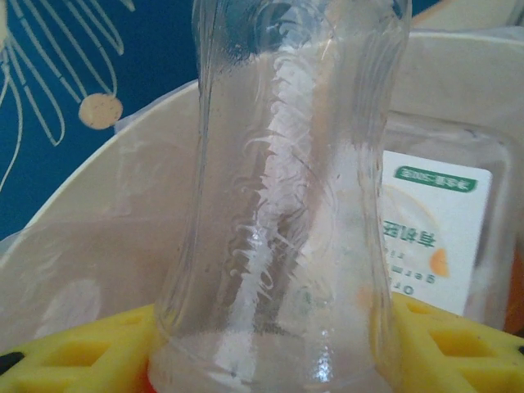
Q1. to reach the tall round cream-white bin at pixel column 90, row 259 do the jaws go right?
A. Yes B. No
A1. B

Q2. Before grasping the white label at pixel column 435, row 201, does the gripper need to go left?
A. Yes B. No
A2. B

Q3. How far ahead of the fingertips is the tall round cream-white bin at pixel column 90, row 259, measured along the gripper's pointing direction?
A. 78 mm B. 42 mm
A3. B

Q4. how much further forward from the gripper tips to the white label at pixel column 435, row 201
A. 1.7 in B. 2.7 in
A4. A

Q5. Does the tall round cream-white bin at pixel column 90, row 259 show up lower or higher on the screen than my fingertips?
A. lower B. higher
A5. B

